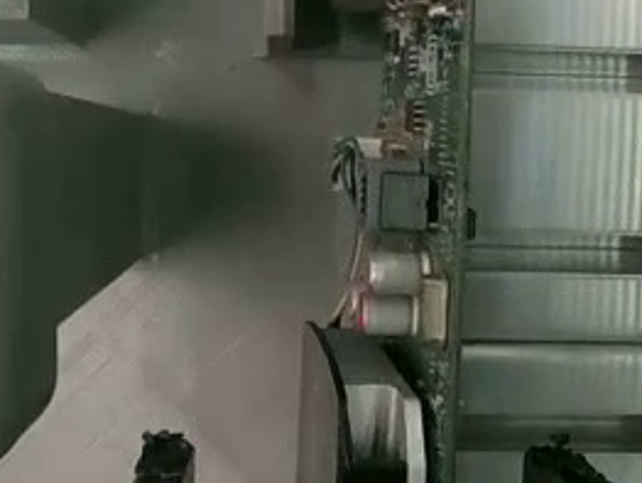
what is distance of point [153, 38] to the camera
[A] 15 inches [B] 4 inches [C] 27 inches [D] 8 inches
D
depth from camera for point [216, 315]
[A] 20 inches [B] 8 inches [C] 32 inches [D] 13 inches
B
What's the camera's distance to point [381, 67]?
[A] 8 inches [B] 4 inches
A
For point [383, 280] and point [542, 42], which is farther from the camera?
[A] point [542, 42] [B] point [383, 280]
A
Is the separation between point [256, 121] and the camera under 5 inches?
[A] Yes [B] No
B
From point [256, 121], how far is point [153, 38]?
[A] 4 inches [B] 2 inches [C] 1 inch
C
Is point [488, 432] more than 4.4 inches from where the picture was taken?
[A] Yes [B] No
A
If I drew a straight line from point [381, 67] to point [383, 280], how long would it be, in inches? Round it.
3 inches
